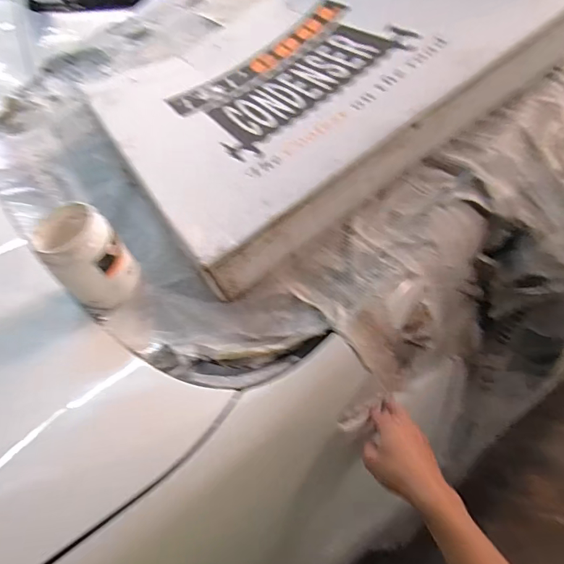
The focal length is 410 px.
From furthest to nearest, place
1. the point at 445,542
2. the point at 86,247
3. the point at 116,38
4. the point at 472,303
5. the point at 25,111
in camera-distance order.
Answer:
the point at 116,38 → the point at 25,111 → the point at 472,303 → the point at 86,247 → the point at 445,542

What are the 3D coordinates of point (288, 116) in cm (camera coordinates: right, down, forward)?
(0.8, -29.4, 76.0)

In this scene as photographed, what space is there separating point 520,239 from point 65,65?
4.725ft

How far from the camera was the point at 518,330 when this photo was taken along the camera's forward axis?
676mm

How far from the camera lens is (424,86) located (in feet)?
2.232

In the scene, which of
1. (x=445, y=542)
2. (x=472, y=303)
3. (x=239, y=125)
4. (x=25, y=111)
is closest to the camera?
(x=445, y=542)

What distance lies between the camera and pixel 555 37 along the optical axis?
2.164ft

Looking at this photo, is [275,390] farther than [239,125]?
No

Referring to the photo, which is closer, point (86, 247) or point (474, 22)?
point (86, 247)

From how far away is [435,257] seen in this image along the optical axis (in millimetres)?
589

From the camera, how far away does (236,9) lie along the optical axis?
1.130m

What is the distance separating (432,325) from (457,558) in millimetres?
306

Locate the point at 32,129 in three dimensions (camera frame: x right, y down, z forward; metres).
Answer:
(-0.687, -0.417, 1.099)

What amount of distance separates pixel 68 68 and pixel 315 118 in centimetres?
106.1

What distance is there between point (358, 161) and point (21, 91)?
4.275 ft

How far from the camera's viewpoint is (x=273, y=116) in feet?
2.526

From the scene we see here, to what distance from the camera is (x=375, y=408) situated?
23.63 inches

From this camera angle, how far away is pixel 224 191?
0.667 m

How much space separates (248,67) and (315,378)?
70.7 centimetres

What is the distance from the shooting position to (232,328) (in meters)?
0.587

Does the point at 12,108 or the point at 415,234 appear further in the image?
the point at 12,108

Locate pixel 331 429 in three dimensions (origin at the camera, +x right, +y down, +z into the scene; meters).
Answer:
(0.067, 0.204, 0.562)

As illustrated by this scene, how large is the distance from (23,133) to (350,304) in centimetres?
105.4
